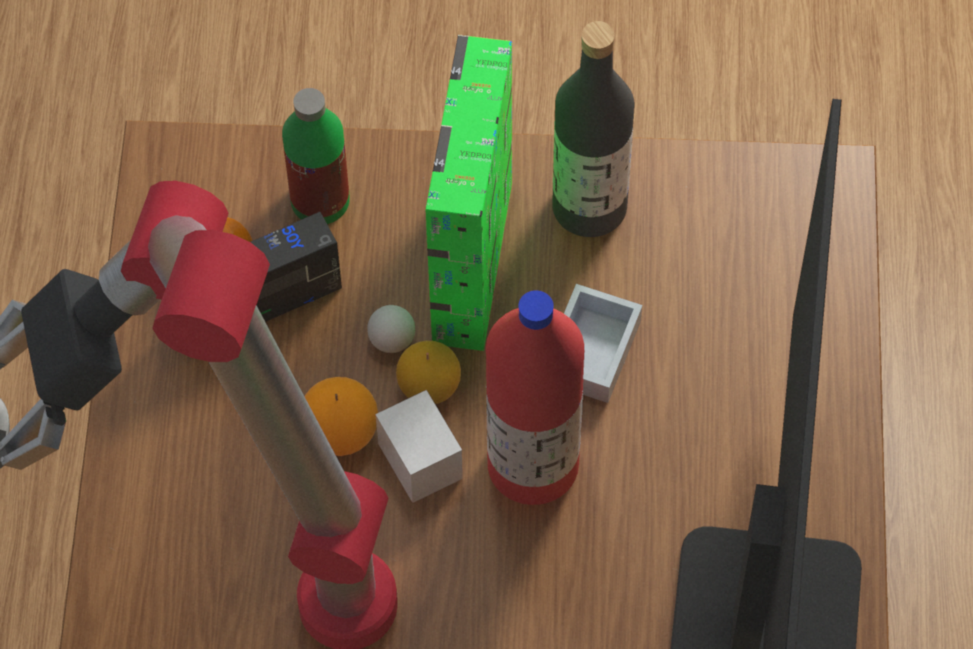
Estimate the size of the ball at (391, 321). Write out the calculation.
True span: about 4.6 cm
Endpoints: (391, 305), (391, 352)
Span in the image = 352 - 305 = 47 px
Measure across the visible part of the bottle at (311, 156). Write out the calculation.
True span: about 5.8 cm
Endpoints: (285, 159), (345, 153)
Span in the image = sqrt((345 - 285)^2 + (159 - 153)^2) = 60 px
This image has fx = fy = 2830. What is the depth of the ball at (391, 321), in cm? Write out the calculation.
Distance = focal length * true span / span in the image = 2830 * 4.6 / 47 = 277.0 cm
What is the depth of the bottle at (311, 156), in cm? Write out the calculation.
Distance = focal length * true span / span in the image = 2830 * 5.8 / 60 = 273.6 cm
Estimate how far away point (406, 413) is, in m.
2.670
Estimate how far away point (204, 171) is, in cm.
287.5
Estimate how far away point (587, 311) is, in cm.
279.0
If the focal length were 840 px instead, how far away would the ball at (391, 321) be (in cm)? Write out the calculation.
Distance = focal length * true span / span in the image = 840 * 4.6 / 47 = 82.2 cm
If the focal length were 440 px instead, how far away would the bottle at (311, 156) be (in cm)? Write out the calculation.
Distance = focal length * true span / span in the image = 440 * 5.8 / 60 = 42.5 cm
